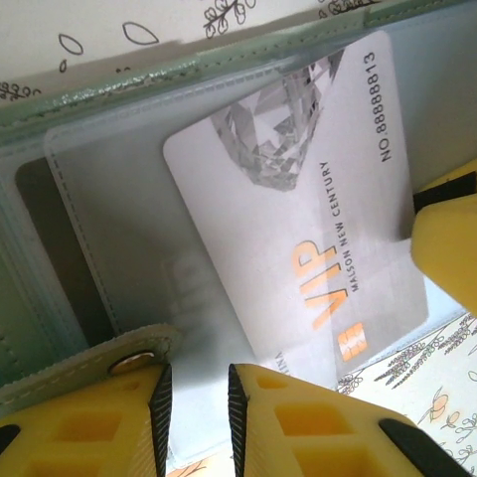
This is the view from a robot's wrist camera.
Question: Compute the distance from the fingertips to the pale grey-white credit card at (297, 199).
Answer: 4.9 cm

